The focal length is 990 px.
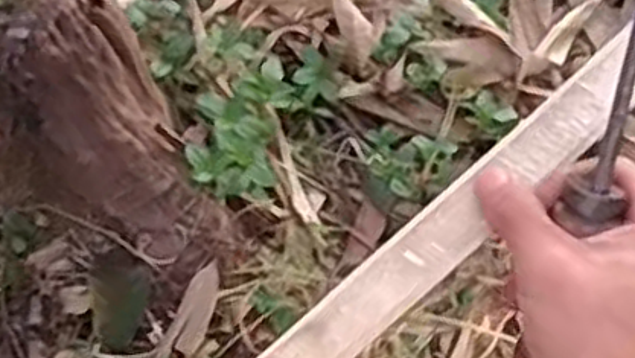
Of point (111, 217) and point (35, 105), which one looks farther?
point (111, 217)

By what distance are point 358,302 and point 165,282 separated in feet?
1.386

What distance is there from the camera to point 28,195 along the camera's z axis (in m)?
0.867

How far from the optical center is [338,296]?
18.40 inches

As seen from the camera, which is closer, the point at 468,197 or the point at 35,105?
the point at 468,197

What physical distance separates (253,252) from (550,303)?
51.9 centimetres

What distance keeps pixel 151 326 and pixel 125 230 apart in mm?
87

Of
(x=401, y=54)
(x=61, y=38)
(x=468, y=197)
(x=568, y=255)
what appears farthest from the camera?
(x=401, y=54)

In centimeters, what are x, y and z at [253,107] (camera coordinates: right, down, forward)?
(-6.1, -6.9, 94.6)

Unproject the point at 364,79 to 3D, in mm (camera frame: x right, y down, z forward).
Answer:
(47, -100, 1004)

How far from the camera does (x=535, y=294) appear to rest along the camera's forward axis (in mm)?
417

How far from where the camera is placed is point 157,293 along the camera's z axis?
2.808 feet

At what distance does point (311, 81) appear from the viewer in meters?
1.009

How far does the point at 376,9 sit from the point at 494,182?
618 mm

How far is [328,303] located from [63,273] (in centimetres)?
45.7

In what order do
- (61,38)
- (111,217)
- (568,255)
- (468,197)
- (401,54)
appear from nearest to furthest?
(568,255)
(468,197)
(61,38)
(111,217)
(401,54)

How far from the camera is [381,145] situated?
985 millimetres

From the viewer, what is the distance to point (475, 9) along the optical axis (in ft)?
3.396

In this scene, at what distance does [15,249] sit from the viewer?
2.798 ft

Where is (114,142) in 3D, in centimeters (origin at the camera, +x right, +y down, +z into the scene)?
(-17.1, -3.1, 82.3)

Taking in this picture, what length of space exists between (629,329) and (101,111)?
508 mm

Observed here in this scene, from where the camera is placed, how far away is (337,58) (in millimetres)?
1019

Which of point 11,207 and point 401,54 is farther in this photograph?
point 401,54
